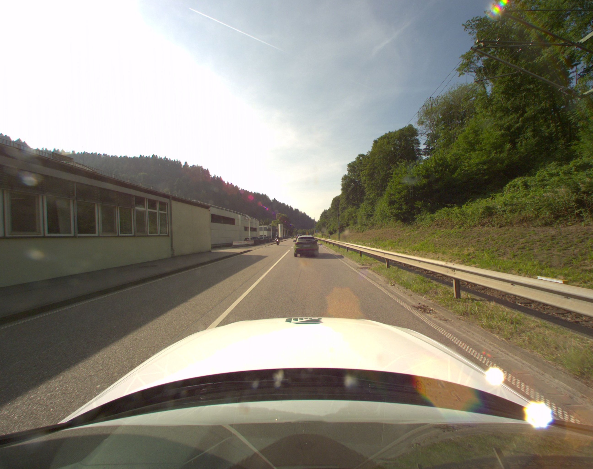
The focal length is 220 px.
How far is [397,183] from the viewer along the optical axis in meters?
29.7

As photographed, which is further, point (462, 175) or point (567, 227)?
point (462, 175)

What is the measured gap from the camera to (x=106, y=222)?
10136 millimetres

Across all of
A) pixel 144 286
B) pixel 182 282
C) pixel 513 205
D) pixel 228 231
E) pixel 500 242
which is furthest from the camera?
pixel 228 231

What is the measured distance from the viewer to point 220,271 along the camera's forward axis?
984 centimetres

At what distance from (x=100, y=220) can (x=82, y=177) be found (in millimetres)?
1847

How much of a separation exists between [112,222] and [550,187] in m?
27.0

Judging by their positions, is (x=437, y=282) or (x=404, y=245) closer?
(x=437, y=282)

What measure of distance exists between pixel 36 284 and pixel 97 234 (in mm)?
3048

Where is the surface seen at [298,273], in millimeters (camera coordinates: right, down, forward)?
(-78, 1616, 8994)

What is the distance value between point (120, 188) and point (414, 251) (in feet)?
71.6

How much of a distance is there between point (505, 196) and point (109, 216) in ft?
92.0

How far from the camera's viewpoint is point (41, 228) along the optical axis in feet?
25.0

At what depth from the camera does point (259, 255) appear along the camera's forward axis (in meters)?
17.3

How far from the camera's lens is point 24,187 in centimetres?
712

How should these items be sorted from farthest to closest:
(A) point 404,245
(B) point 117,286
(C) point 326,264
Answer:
(A) point 404,245, (C) point 326,264, (B) point 117,286

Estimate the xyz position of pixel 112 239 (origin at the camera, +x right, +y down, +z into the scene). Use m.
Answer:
(-8.87, 0.28, 10.44)

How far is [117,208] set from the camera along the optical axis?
10.7m

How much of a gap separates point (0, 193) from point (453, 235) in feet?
81.9

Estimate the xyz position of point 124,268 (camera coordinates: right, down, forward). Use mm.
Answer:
(-8003, 1604, 10101)

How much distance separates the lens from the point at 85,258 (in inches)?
360

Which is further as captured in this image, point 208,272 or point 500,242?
point 500,242

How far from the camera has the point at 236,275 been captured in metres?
8.81
